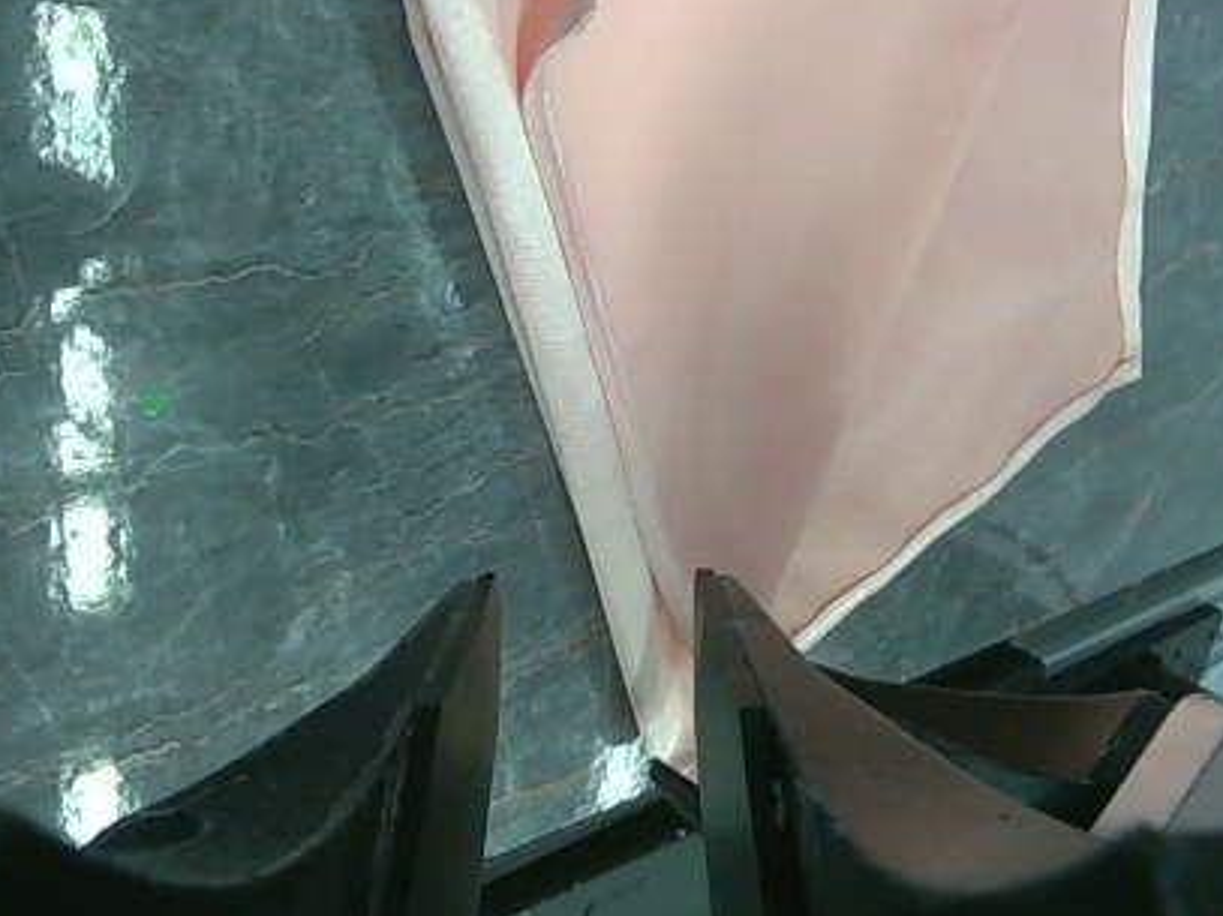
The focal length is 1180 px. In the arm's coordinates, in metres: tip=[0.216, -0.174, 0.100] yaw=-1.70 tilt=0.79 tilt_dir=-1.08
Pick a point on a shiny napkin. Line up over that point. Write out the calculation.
Shiny napkin: pixel (785, 28)
Spot straight below the gripper: (269, 381)
Gap right in the picture ≈ 0.129 m
Gap up in the picture ≈ 0.051 m
Picture right, in the arm's axes = (cos(yaw), sin(yaw)) = (cos(-1.70), sin(-1.70)) = (-0.129, -0.992)
Picture up, in the arm's axes = (-sin(yaw), cos(yaw)) = (0.992, -0.129)
Move = gap right * picture right + gap up * picture up = 0.129 * (-0.129, -0.992) + 0.051 * (0.992, -0.129) = (0.034, -0.135) m
Goal = tip + move = (0.216, -0.174) + (0.034, -0.135) = (0.250, -0.309) m
Distance to move = sqrt(0.034^2 + (-0.135)^2) = 0.139 m
Lined up before the move (within 0.02 m)? 0.139 >= 0.02, so no
